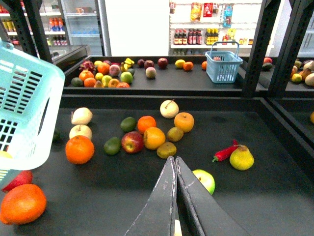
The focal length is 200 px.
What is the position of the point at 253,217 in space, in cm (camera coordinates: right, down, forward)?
(25.8, 25.8, 51.5)

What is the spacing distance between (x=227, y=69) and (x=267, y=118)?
1.831 ft

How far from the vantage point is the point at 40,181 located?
24.50 inches

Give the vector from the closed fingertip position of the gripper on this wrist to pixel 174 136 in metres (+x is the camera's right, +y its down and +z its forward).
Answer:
(0.064, 0.042, 0.673)

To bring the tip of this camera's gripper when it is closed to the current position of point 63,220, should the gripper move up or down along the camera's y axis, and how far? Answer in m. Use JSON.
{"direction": "down", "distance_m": 0.240}

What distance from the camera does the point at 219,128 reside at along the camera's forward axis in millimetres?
866

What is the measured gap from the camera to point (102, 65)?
148.1cm

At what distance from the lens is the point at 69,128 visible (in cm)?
86.9

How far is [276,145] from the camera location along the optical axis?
765 mm

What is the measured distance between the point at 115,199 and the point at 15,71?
1.376 ft

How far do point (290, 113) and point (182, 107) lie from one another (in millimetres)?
568

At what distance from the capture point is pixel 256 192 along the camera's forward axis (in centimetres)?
58.0

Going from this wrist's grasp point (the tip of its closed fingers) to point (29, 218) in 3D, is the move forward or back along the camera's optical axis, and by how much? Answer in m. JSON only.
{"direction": "forward", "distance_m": 0.375}

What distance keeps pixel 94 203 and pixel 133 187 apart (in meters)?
0.119

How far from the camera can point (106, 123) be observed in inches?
35.65

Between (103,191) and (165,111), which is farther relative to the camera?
(165,111)

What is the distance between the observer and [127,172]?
2.132 feet

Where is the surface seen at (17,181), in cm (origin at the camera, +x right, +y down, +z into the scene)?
(-39.7, 17.2, 55.1)

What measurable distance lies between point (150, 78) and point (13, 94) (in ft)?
3.339

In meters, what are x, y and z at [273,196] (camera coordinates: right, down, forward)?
(0.344, 0.222, 0.568)

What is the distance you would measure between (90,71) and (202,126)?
993 mm

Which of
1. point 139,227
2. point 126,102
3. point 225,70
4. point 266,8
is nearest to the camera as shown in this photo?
point 139,227

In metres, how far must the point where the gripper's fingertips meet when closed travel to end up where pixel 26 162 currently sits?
0.303

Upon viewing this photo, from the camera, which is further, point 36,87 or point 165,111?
point 165,111

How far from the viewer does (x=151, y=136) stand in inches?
28.21

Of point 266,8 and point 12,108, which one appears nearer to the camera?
point 12,108

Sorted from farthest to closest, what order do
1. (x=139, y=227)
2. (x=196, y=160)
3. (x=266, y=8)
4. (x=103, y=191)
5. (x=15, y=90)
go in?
(x=266, y=8)
(x=196, y=160)
(x=103, y=191)
(x=15, y=90)
(x=139, y=227)
